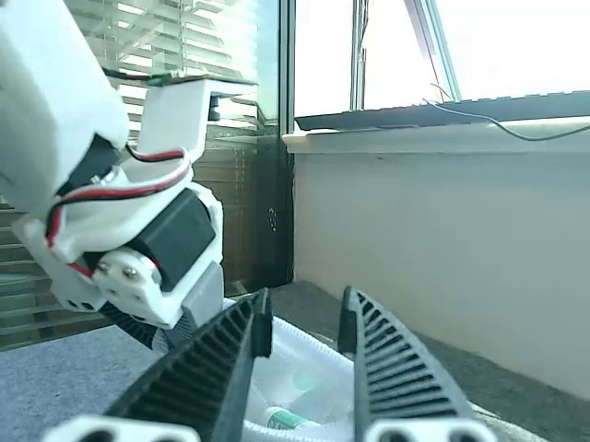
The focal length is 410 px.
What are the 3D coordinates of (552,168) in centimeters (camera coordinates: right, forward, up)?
(24.3, 41.1, 5.3)

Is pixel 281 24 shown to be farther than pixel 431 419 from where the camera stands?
Yes

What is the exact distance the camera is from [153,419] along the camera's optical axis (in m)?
0.07

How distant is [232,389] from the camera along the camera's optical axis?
0.09 metres

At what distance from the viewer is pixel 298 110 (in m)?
0.74

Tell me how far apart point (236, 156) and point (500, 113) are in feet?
1.44

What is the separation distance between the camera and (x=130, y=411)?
7.5 centimetres

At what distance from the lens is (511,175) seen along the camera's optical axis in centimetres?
44.5

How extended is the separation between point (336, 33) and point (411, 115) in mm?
374

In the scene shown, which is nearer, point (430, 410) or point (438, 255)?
point (430, 410)

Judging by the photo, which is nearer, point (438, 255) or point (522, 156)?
point (522, 156)

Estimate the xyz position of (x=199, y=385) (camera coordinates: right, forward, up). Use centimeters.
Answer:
(-2.2, 8.6, -3.4)

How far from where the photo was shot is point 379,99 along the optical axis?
869mm

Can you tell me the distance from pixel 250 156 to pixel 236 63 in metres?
0.16

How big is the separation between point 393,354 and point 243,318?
4.0 cm

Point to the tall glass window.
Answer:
(480, 47)

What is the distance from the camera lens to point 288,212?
2.488 feet

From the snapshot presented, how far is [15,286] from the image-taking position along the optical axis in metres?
0.56
